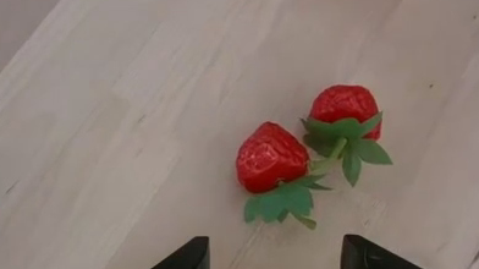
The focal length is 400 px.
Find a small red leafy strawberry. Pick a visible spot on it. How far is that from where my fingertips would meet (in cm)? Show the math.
Where the fingertips would meet: pixel (266, 256), depth ~ 11.0 cm
Small red leafy strawberry: pixel (273, 158), depth ~ 15.9 cm
Forward = object depth - fingertip depth = 15.9 - 11.0 = 4.9 cm
Right of the fingertips ~ 0.7 cm
Down from the fingertips ~ -3.1 cm
Total distance = sqrt(forward**2 + right**2 + down**2) = sqrt(4.9**2 + 0.7**2 + (-3.1)**2) = 5.8 cm
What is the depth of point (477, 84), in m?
0.199
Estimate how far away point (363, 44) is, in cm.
19.7
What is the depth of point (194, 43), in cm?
19.0
